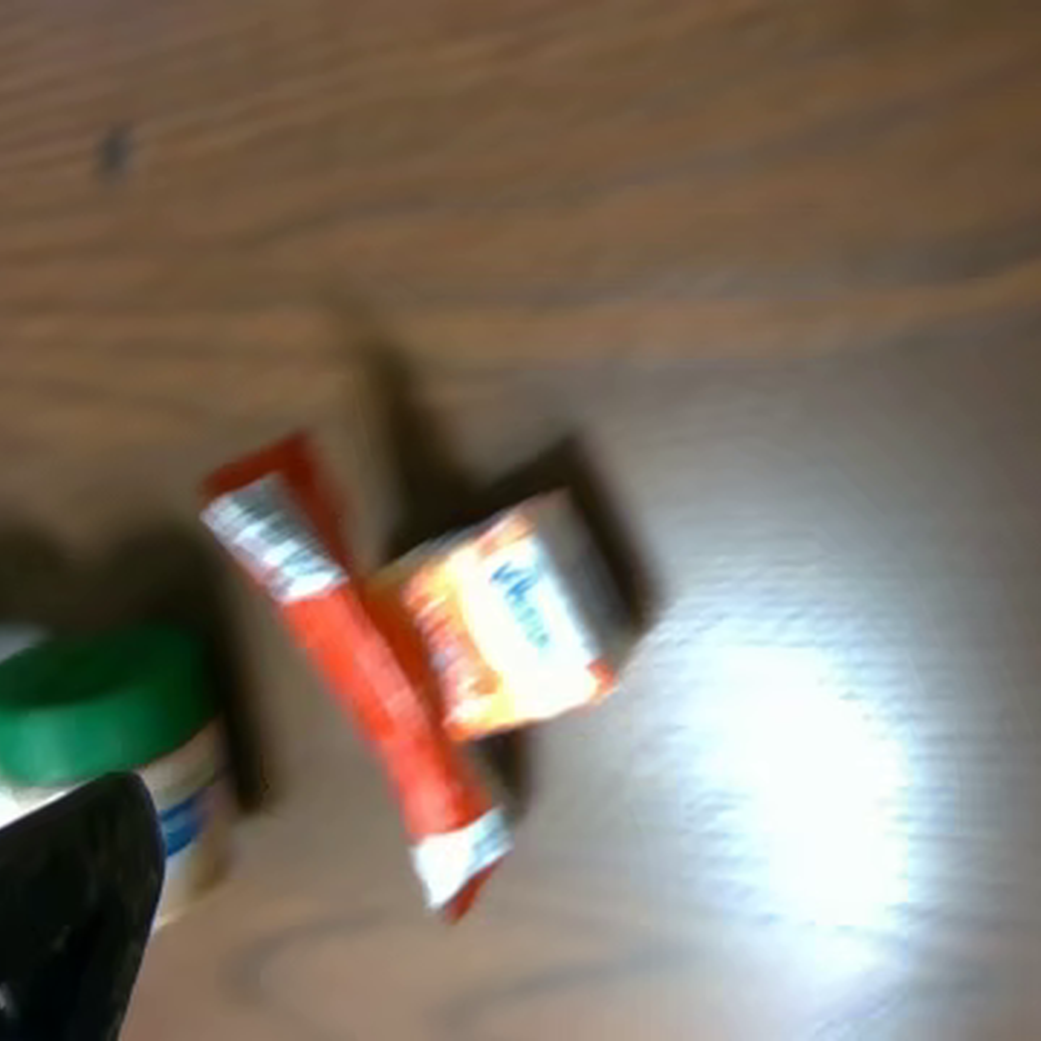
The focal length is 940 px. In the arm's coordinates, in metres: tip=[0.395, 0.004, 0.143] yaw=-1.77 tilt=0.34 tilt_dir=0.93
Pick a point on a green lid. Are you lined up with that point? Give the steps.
Green lid: pixel (93, 704)
Going straight down, the gripper lands at: (810, 492)
Gap right in the picture: about -0.196 m
Gap up in the picture: about -0.069 m
Picture right, in the arm's axes = (cos(yaw), sin(yaw)) = (cos(-1.77), sin(-1.77)) = (-0.198, -0.980)
Picture up, in the arm's axes = (-sin(yaw), cos(yaw)) = (0.980, -0.198)
Move = gap right * picture right + gap up * picture up = -0.196 * (-0.198, -0.980) + (-0.069) * (0.980, -0.198) = (-0.029, 0.206) m
Target = tip + move = (0.395, 0.004) + (-0.029, 0.206) = (0.366, 0.210) m
Length of the move = sqrt((-0.029)^2 + 0.206^2) = 0.208 m
Lined up (within 0.02 m)? 0.208 >= 0.02, so no
